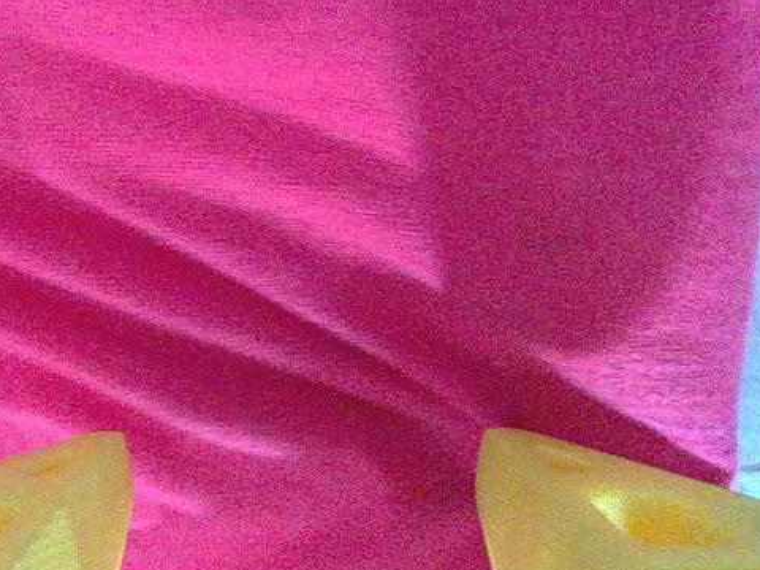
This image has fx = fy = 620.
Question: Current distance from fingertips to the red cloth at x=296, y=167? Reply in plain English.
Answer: Something like 4.4 centimetres.

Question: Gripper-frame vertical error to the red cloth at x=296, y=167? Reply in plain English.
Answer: Shift 4.0 centimetres up.

